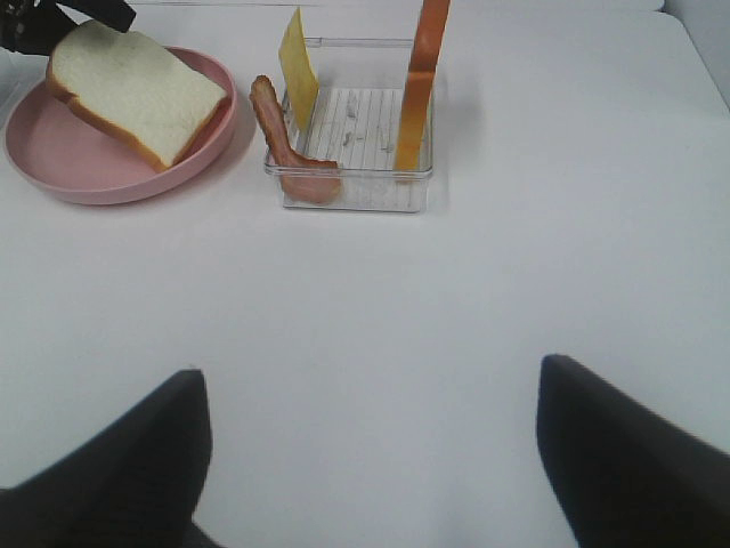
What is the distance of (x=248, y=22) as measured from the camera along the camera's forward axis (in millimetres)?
670

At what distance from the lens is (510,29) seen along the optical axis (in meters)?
0.646

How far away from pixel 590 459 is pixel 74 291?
41.9cm

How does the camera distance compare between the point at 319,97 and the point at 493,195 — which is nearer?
the point at 493,195

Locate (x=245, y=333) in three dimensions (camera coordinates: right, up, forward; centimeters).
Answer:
(-8.5, -5.7, 40.3)

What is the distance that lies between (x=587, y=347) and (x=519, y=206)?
0.446 feet

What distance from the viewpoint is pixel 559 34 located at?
0.637m

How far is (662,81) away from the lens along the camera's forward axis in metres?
0.578

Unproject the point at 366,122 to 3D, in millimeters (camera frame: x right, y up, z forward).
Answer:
(1, 126, 549)

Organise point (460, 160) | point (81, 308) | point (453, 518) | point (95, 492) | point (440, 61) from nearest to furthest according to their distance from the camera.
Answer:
point (95, 492) → point (453, 518) → point (81, 308) → point (460, 160) → point (440, 61)

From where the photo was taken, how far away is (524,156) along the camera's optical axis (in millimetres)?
513

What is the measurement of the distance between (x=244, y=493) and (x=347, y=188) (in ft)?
0.772

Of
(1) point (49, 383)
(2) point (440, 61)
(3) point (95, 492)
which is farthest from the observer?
(2) point (440, 61)

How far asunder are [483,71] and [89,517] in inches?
23.32

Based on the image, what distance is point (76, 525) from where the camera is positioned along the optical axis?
68 millimetres

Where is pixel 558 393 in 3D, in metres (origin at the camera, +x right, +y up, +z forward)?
(0.036, -0.026, 0.108)

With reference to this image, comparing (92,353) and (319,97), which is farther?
(319,97)

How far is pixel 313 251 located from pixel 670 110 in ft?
1.220

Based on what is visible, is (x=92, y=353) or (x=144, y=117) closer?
(x=92, y=353)

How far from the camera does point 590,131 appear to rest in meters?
0.532

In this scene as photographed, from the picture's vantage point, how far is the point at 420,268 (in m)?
0.436

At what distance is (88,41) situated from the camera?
486 mm

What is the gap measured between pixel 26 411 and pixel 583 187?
1.467ft
